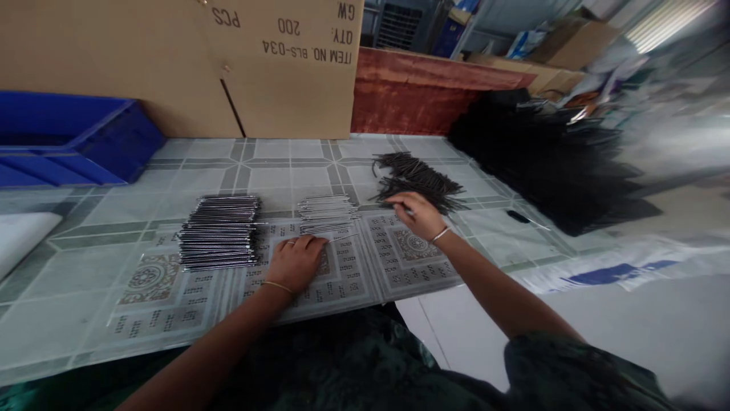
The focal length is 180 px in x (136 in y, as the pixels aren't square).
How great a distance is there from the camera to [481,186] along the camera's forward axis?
2.008 ft

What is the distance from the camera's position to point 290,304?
291 millimetres

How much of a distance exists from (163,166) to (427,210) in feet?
2.126

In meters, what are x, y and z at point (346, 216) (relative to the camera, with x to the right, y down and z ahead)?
(-0.025, 0.026, 0.430)

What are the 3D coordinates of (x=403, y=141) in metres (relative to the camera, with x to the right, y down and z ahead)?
(0.190, -0.354, 0.729)

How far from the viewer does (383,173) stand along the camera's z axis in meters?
0.573

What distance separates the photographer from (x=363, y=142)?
68.0cm

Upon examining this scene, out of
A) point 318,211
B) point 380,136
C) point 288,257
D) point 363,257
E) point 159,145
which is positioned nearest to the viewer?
point 288,257

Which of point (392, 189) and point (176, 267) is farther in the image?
point (392, 189)

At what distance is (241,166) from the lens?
49.8 cm

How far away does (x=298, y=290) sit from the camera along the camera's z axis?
29.7cm

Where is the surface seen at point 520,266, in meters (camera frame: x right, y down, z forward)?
(0.386, 0.183, 0.426)

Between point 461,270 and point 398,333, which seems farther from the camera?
point 398,333

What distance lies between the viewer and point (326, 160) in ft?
1.892

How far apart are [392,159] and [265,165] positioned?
0.388 m

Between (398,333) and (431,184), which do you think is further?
(431,184)

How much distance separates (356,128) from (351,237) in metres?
0.571

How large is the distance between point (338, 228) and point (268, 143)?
0.460 m

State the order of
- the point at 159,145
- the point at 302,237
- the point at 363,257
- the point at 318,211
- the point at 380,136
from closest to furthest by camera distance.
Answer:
the point at 302,237, the point at 363,257, the point at 318,211, the point at 159,145, the point at 380,136

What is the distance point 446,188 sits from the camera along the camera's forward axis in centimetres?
55.1

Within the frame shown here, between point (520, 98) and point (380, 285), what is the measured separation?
89.0 centimetres

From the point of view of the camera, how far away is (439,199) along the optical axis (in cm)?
52.1

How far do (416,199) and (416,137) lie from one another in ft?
1.882
